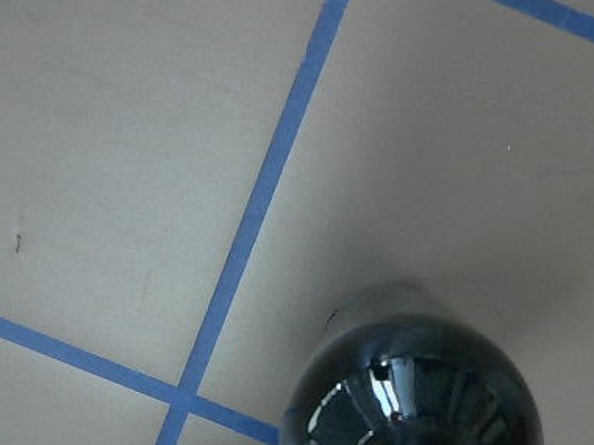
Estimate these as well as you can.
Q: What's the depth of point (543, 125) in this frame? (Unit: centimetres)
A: Depth: 33.0 cm.
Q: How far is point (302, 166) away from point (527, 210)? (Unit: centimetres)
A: 10.9 cm or so.
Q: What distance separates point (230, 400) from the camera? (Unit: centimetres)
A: The depth is 36.5 cm.
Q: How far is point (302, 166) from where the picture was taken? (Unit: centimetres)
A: About 34.7 cm.
